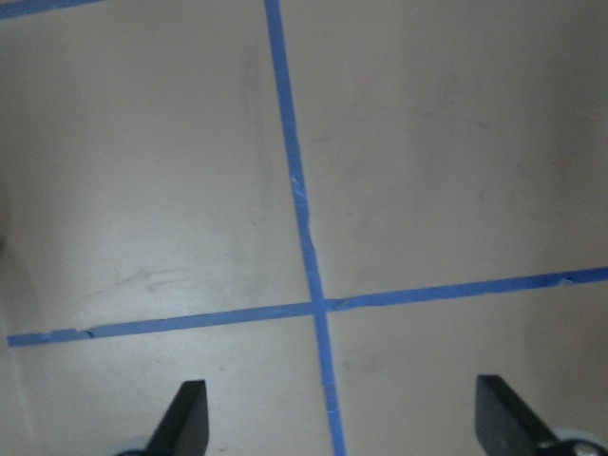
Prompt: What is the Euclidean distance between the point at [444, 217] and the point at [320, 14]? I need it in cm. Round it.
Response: 16

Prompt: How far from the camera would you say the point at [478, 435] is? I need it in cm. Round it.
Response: 14

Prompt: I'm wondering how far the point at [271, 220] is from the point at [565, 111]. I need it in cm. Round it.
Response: 21

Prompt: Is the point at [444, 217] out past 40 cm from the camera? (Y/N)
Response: N

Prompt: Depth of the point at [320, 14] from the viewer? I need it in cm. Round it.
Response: 29

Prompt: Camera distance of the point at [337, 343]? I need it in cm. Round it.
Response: 33

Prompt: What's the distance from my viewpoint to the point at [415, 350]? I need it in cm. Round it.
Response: 33

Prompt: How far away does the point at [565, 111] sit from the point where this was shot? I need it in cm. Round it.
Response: 29

